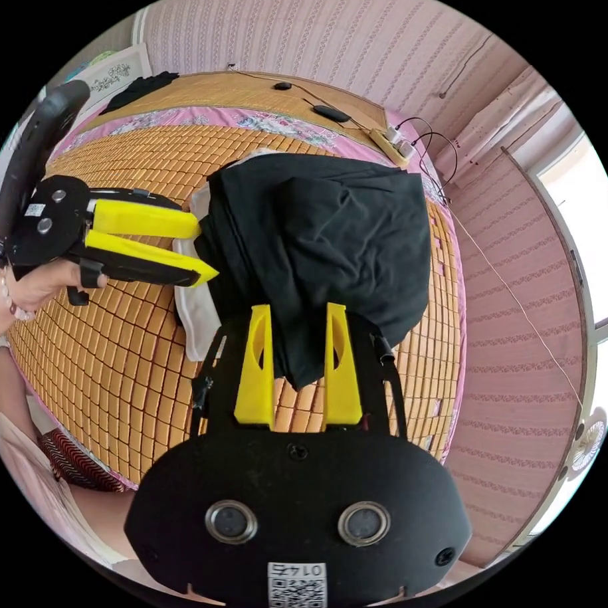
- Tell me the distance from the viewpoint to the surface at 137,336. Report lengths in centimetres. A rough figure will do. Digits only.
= 20
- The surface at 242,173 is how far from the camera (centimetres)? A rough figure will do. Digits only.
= 15
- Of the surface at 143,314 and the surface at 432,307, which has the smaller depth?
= surface at 143,314
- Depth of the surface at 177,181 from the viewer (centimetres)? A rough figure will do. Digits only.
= 27
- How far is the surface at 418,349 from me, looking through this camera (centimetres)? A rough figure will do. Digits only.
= 30
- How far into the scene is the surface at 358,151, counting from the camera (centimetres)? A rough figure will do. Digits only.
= 43
